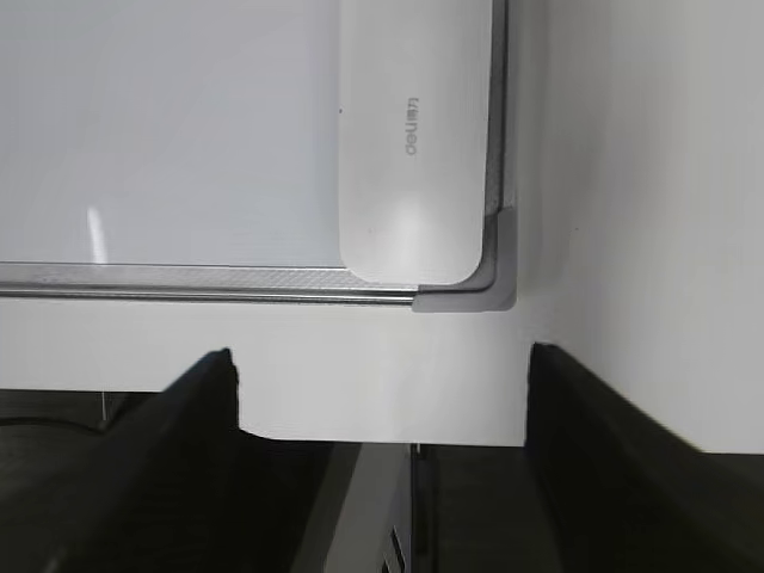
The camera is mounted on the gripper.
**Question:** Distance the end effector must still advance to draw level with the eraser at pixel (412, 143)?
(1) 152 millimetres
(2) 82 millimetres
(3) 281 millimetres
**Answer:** 1

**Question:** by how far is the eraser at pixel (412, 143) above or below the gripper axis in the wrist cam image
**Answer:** 16 millimetres up

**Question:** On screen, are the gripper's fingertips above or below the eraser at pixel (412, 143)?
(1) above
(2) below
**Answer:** 2

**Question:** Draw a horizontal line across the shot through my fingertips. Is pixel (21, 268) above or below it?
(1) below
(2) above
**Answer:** 2

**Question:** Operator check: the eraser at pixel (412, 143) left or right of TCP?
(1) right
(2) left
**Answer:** 1

